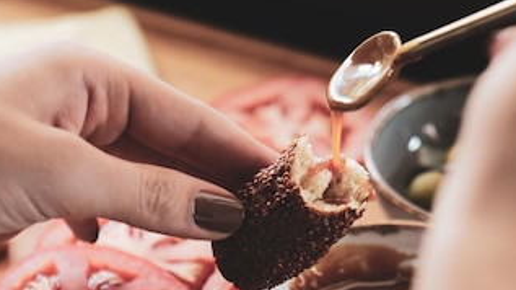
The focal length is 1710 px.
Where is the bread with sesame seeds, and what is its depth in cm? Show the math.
Pixel: (292, 217)
Endpoints: (228, 279), (352, 158)
Apparent span = √((352 − 228)² + (279 − 158)²) = 173 px
True span ≈ 5.6 cm
Depth = focal length × true span / apparent span = 1710 × 5.6 / 173 = 55.4 cm
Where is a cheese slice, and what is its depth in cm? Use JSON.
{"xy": [41, 30], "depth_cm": 75.6}
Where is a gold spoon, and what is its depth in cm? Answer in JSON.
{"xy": [397, 56], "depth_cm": 57.4}
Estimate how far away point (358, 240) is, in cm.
60.4
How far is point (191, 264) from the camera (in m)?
0.642
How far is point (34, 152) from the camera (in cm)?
52.1
